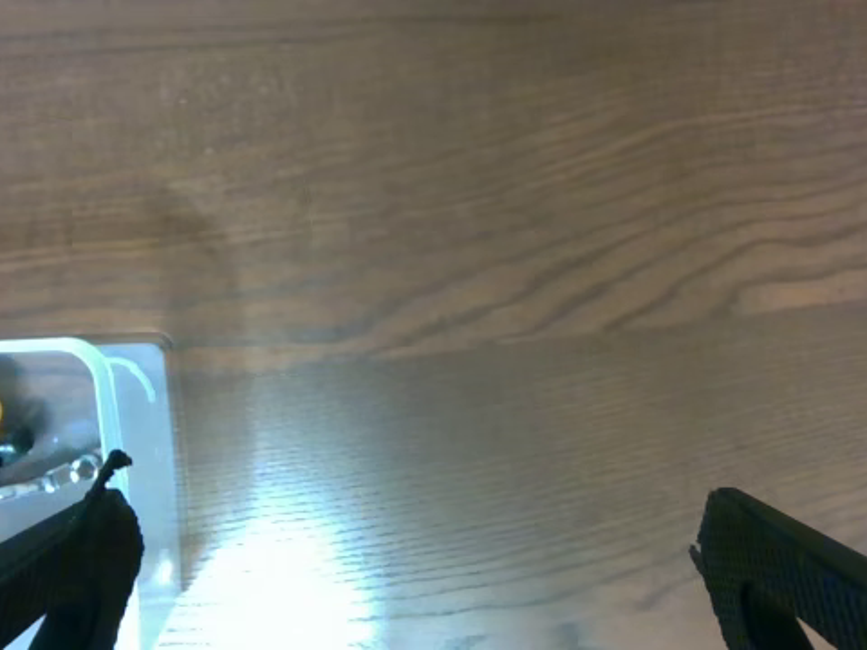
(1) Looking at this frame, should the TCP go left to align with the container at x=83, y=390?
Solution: yes
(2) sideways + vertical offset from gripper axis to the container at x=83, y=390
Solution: 19.9 cm to the left; 11.1 cm down
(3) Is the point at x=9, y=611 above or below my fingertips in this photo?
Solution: below
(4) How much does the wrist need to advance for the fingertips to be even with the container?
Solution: 22.7 cm
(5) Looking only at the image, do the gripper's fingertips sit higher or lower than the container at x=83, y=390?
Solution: lower
